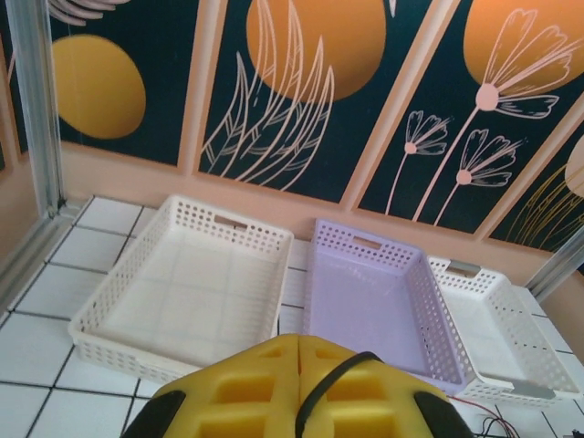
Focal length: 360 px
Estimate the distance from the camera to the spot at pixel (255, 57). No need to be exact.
Around 602 millimeters.
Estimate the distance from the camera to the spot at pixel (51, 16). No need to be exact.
Around 552 millimeters.
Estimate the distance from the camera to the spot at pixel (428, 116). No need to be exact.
Around 680 millimeters.
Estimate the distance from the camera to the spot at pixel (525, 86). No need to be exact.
Around 652 millimeters.
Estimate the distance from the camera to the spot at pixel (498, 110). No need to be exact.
Around 678 millimeters.
